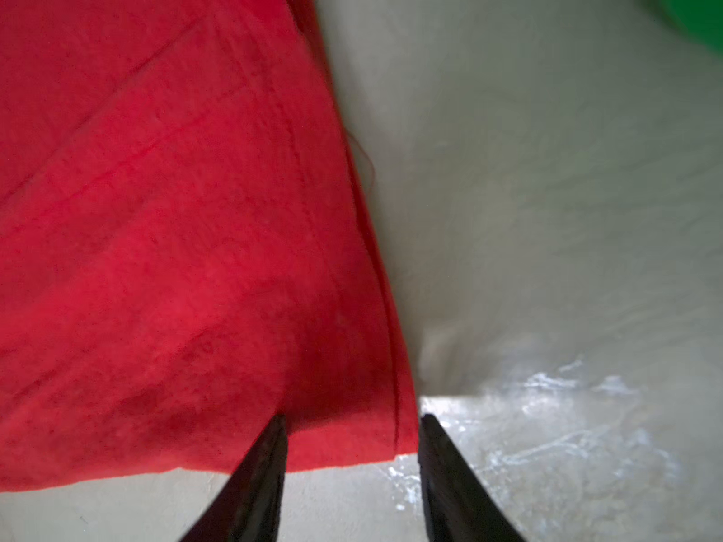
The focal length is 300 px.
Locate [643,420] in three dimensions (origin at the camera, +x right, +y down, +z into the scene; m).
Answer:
(0.087, 0.043, 0.096)

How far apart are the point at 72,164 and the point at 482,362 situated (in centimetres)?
15.1

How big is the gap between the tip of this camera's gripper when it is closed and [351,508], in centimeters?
5.8

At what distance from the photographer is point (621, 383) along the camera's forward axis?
95 mm

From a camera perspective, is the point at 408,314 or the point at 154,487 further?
the point at 154,487

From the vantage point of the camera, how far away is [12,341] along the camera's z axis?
0.127 m

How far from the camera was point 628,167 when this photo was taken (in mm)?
81

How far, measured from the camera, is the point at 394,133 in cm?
9.0

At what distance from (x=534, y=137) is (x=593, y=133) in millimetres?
14

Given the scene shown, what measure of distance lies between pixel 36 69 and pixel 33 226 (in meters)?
0.050

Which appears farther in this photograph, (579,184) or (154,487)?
(154,487)

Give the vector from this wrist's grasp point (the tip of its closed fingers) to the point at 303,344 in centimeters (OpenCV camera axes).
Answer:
(-1.8, -2.4, 1.6)

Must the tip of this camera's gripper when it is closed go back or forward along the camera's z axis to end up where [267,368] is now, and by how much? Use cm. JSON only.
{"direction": "forward", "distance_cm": 2.0}

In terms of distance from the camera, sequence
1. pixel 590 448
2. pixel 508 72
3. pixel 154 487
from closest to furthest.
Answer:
pixel 508 72 → pixel 590 448 → pixel 154 487

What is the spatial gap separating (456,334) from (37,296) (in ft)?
0.529

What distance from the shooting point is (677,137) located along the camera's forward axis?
7.7 centimetres

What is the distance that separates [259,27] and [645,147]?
0.105m

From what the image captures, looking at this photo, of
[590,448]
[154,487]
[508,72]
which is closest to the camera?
[508,72]

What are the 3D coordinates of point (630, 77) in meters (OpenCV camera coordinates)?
(0.066, -0.044, 0.076)

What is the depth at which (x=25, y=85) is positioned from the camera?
0.318 ft

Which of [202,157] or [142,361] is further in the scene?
[142,361]

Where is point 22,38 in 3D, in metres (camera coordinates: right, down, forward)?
(-0.108, -0.070, 0.093)

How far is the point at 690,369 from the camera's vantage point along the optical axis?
0.090 meters

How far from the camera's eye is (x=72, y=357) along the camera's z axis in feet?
0.406

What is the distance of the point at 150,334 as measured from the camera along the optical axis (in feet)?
0.373

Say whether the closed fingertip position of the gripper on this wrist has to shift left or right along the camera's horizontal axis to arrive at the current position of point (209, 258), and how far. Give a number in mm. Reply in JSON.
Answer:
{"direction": "left", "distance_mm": 47}
